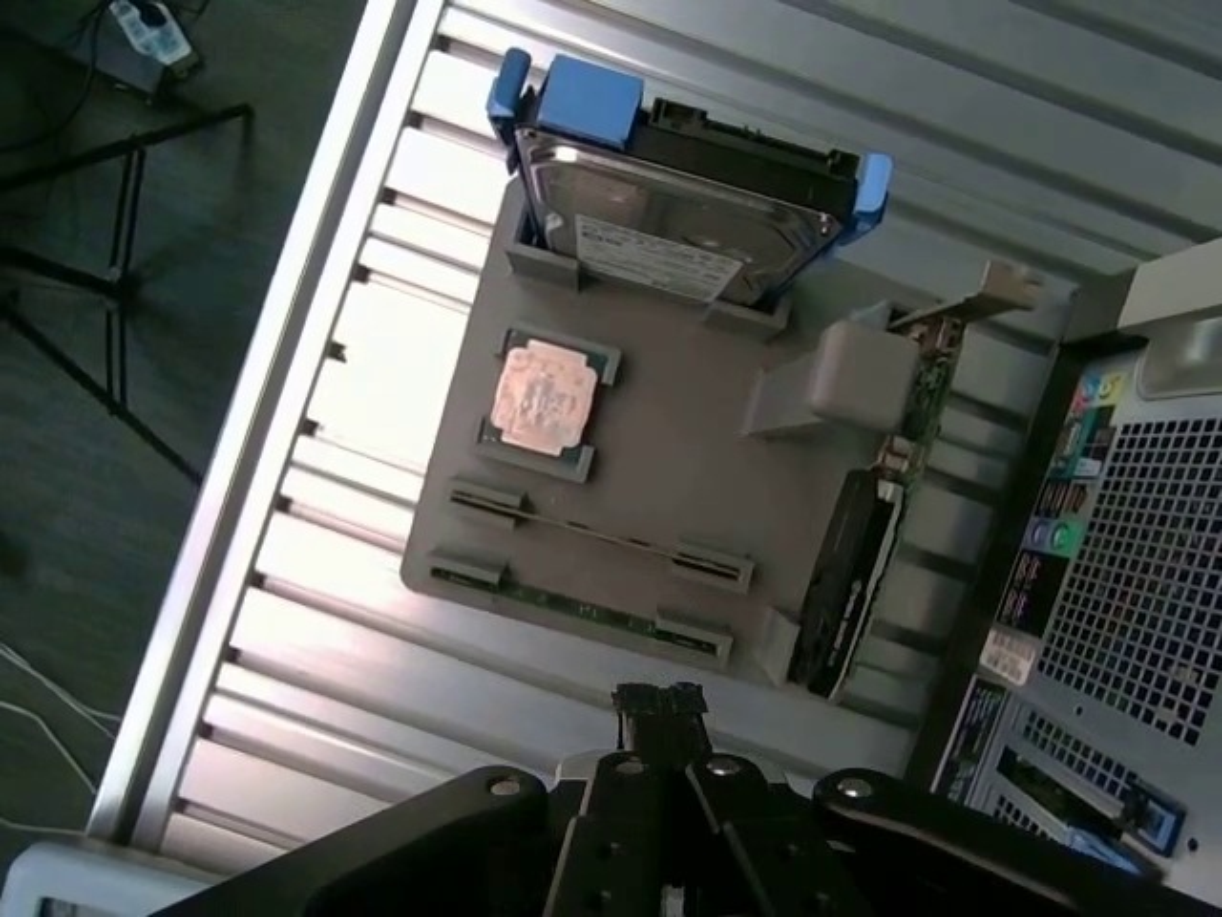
**Question:** Not the length, the width: how wide is the square silver processor at pixel <547, 396>? Give it in cm. Leave out the unit.
**Answer:** 4.3

**Question:** Quick one: depth of the upright expansion card at pixel <848, 574>? Give it in cm. Leave out the unit.
**Answer:** 29.5

